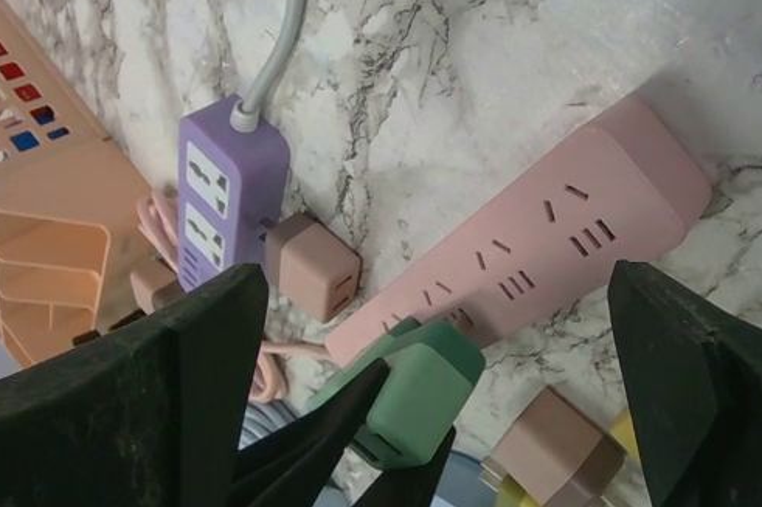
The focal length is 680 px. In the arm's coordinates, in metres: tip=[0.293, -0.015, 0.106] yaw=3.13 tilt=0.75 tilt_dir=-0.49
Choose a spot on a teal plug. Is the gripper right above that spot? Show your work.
Teal plug: at (430, 355)
Spot straight below the gripper: (592, 158)
Error right in the picture ≈ -0.036 m
Error up in the picture ≈ -0.076 m
Picture right, in the arm's axes = (cos(yaw), sin(yaw)) = (cos(3.13), sin(3.13)) = (-1.000, 0.012)
Picture up, in the arm's axes = (-sin(yaw), cos(yaw)) = (-0.012, -1.000)
Move = error right × picture right + error up × picture up = -0.036 × (-1.000, 0.012) + (-0.076) × (-0.012, -1.000) = (0.037, 0.076) m
Goal = tip + move = (0.293, -0.015) + (0.037, 0.076) = (0.330, 0.061) m
Distance to move = √(0.037² + 0.076²) = 0.085 m
Lined up (within 0.02 m)? 0.085 ≥ 0.02, so no
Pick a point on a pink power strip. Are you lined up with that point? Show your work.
Pink power strip: at (604, 205)
Spot straight below the gripper: (592, 158)
Error right in the picture ≈ 0.005 m
Error up in the picture ≈ -0.014 m
Picture right, in the arm's axes = (cos(yaw), sin(yaw)) = (cos(3.13), sin(3.13)) = (-1.000, 0.012)
Picture up, in the arm's axes = (-sin(yaw), cos(yaw)) = (-0.012, -1.000)
Move = error right × picture right + error up × picture up = 0.005 × (-1.000, 0.012) + (-0.014) × (-0.012, -1.000) = (-0.005, 0.014) m
Goal = tip + move = (0.293, -0.015) + (-0.005, 0.014) = (0.288, -0.001) m
Distance to move = √((-0.005)² + 0.014²) = 0.015 m
Lined up (within 0.02 m)? 0.015 < 0.02, so yes
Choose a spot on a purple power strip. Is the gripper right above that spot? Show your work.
Purple power strip: at (235, 162)
Spot straight below the gripper: (592, 158)
Error right in the picture ≈ -0.184 m
Error up in the picture ≈ -0.064 m
Picture right, in the arm's axes = (cos(yaw), sin(yaw)) = (cos(3.13), sin(3.13)) = (-1.000, 0.012)
Picture up, in the arm's axes = (-sin(yaw), cos(yaw)) = (-0.012, -1.000)
Move = error right × picture right + error up × picture up = -0.184 × (-1.000, 0.012) + (-0.064) × (-0.012, -1.000) = (0.185, 0.062) m
Goal = tip + move = (0.293, -0.015) + (0.185, 0.062) = (0.478, 0.047) m
Distance to move = √(0.185² + 0.062²) = 0.195 m
Lined up (within 0.02 m)? 0.195 ≥ 0.02, so no
